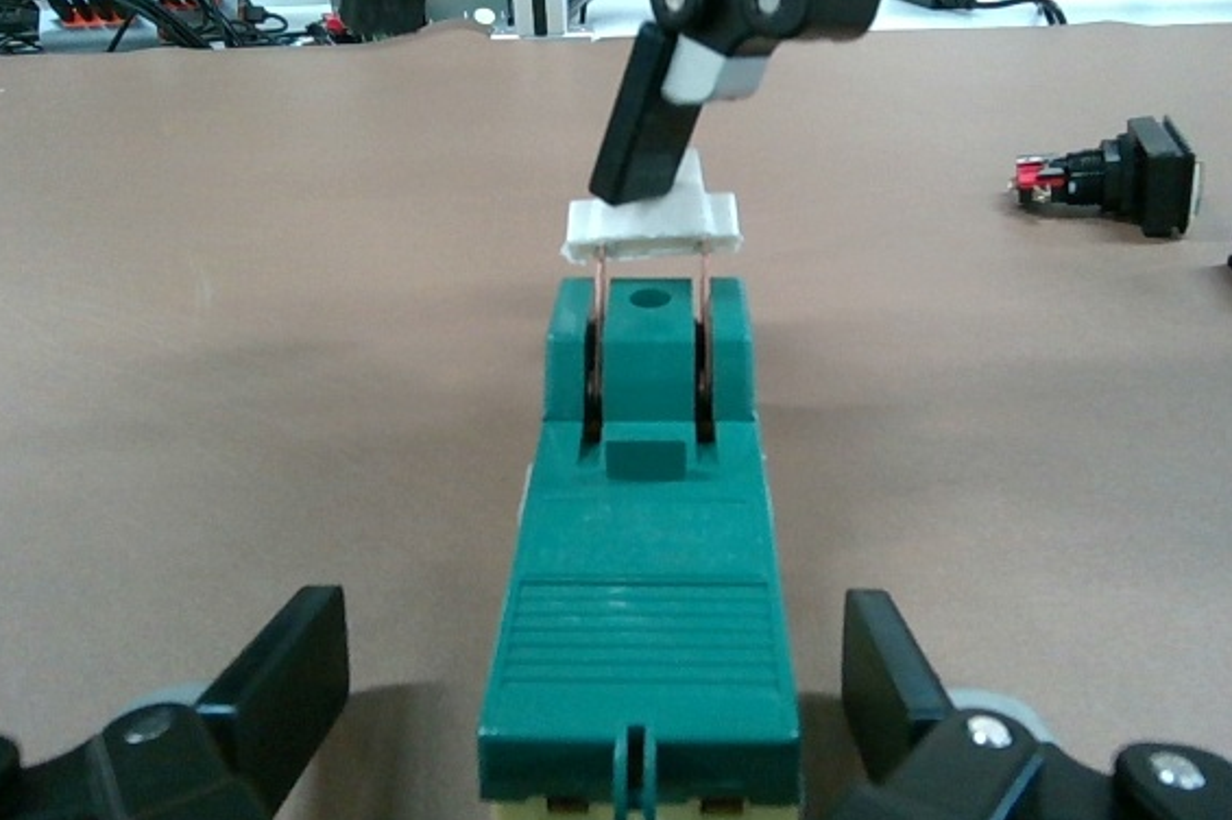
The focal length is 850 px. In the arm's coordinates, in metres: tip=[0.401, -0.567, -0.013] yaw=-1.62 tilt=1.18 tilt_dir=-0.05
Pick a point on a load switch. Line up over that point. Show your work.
Load switch: at (642, 594)
Going straight down, the gripper lands at: (594, 636)
Gap right in the picture ~ 0.010 m
Gap up in the picture ~ -0.024 m, after correcting for the viewing angle (in raw pixels, the point is above the landing spot)
Picture right, in the arm's axes = (cos(yaw), sin(yaw)) = (cos(-1.62), sin(-1.62)) = (-0.049, -0.999)
Picture up, in the arm's axes = (-sin(yaw), cos(yaw)) = (0.999, -0.049)
Move = gap right * picture right + gap up * picture up = 0.010 * (-0.049, -0.999) + (-0.024) * (0.999, -0.049) = (-0.024, -0.009) m
Goal = tip + move = (0.401, -0.567) + (-0.024, -0.009) = (0.377, -0.576) m
Length of the move = sqrt((-0.024)**2 + (-0.009)**2) = 0.026 m
Lined up before the move (within 0.02 m)? 0.026 >= 0.02, so no
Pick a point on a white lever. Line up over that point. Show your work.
White lever: at (646, 227)
Going straight down, the gripper lands at: (594, 636)
Gap right in the picture ~ 0.012 m
Gap up in the picture ~ 0.065 m
Picture right, in the arm's axes = (cos(yaw), sin(yaw)) = (cos(-1.62), sin(-1.62)) = (-0.049, -0.999)
Picture up, in the arm's axes = (-sin(yaw), cos(yaw)) = (0.999, -0.049)
Move = gap right * picture right + gap up * picture up = 0.012 * (-0.049, -0.999) + 0.065 * (0.999, -0.049) = (0.064, -0.015) m
Goal = tip + move = (0.401, -0.567) + (0.064, -0.015) = (0.465, -0.582) m
Length of the move = sqrt(0.064**2 + (-0.015)**2) = 0.066 m
Lined up before the move (within 0.02 m)? 0.066 >= 0.02, so no
